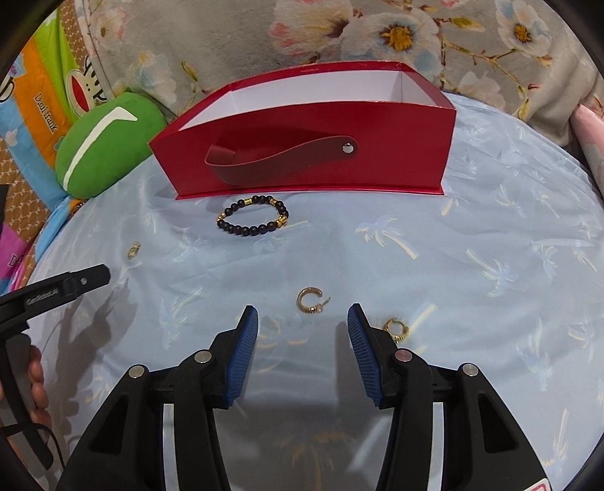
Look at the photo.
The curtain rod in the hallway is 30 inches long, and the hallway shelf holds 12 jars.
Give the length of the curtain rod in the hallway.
The curtain rod in the hallway is 30 inches long.

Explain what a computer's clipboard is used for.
The clipboard temporarily holds copied or cut data so that it can be pasted elsewhere.

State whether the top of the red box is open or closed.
Open

Please verify whether the lens is less than 30 cm from the bed near [491, 234]. Return a boolean.
true

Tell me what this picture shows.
A black gripper with blue-padded fingertips is held over a bed where a beaded bracelet and some small gold-coloured rings or hoops lie in front of a red box.

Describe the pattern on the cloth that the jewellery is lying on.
The light blue cloth is printed with small palm trees.

